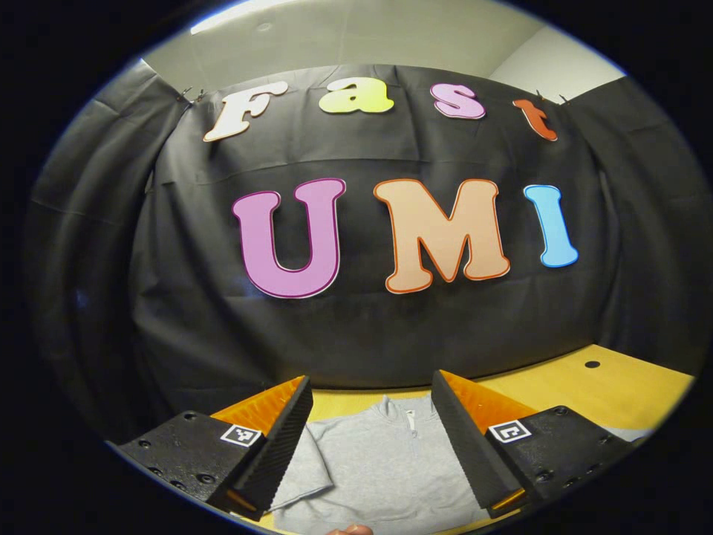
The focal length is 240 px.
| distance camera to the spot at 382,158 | 555 mm |
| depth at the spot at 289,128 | 569 mm |
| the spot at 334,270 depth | 544 mm |
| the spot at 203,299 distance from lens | 557 mm |
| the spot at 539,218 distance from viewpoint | 511 mm |
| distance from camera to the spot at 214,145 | 569 mm |
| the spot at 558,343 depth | 494 mm |
